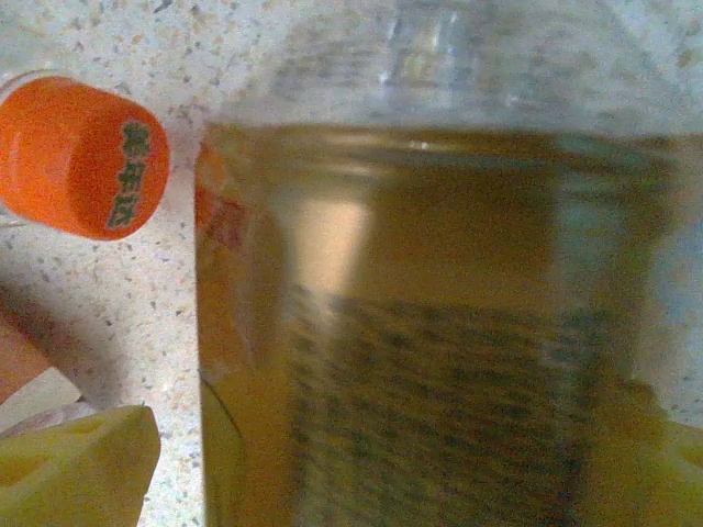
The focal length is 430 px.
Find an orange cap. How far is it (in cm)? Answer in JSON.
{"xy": [84, 153], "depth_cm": 7.8}
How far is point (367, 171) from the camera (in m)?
0.09
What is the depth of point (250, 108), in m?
0.10
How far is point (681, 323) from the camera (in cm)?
8.7
